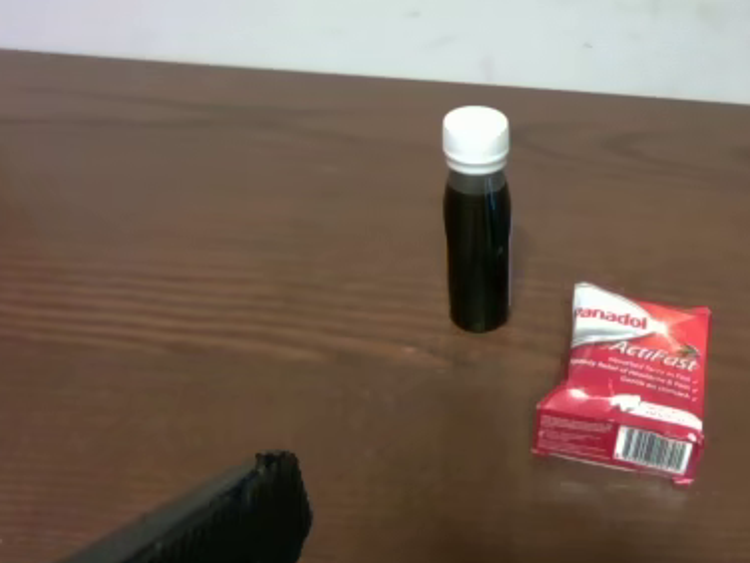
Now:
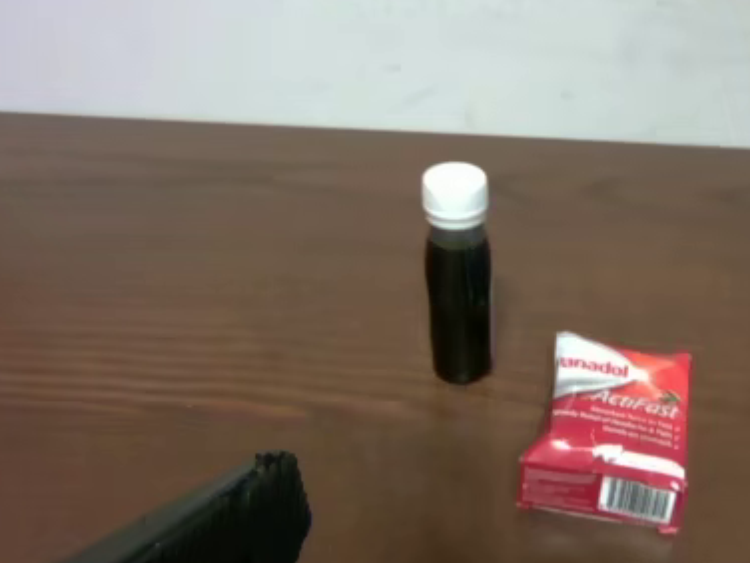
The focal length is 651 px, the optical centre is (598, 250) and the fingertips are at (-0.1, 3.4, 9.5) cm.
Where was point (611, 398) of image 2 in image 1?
[629, 349]
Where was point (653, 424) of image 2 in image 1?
[671, 376]
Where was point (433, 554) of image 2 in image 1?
[448, 498]
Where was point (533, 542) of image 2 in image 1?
[548, 489]
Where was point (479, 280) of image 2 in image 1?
[499, 227]
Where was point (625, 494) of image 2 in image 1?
[641, 444]
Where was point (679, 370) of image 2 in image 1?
[698, 323]
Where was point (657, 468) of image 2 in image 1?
[674, 419]
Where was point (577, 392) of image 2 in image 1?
[595, 342]
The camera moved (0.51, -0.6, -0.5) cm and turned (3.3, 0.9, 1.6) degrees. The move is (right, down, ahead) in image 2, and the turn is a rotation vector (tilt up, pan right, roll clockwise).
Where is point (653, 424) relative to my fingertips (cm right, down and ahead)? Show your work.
Match in image 1: (671, 376)
Lens distortion: small
With the camera's turn undone = (671, 376) rotated by (-3.3, -0.9, -1.6) degrees = (666, 413)
Shift in x = 666 - 653 = 13 px
Pixels from centre = 666 - 598 = 68 px
Depth = (focal length * move right - pixels from centre * move ahead) / shift = (651 * 0.51 - 68 * (-0.5)) / 13 = (332.01 - (-34)) / 13 = 366.01 / 13 = 28.2 cm
Right of the camera = (x - centre x) * depth / focal length = (653 - 598) * 28.2 / 651 = 2.4 cm
Down from the camera = (y - centre y) * depth / focal length = (424 - 250) * 28.2 / 651 = 7.5 cm
From the fingertips = (right, down, depth) - fingertips = (2.4, 7.5, 28.2) - (-0.1, 3.4, 9.5) = (2.5, 4.1, 18.7) cm
Is that point where the fingertips would close? no
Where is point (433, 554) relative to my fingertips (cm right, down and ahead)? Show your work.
Match in image 1: (448, 498)
Lens distortion: small
With the camera's turn undone = (448, 498) rotated by (-3.3, -0.9, -1.6) degrees = (441, 547)
Shift in x = 441 - 433 = 8 px, too small to triangulate
Depth ≈ 26.2 cm
Right of the camera = (x - centre x) * depth / focal length = (433 - 598) * 26.2 / 651 = -6.6 cm
Down from the camera = (y - centre y) * depth / focal length = (554 - 250) * 26.2 / 651 = 12.2 cm
From the fingertips = (right, down, depth) - fingertips = (-6.6, 12.2, 26.2) - (-0.1, 3.4, 9.5) = (-6.5, 8.8, 16.7) cm
Is that point where the fingertips would close? no
